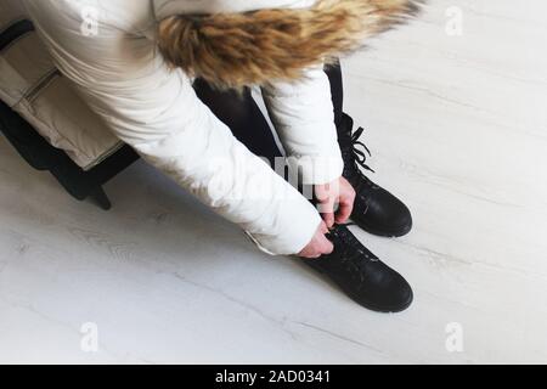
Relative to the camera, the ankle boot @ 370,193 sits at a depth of 1.6 m.
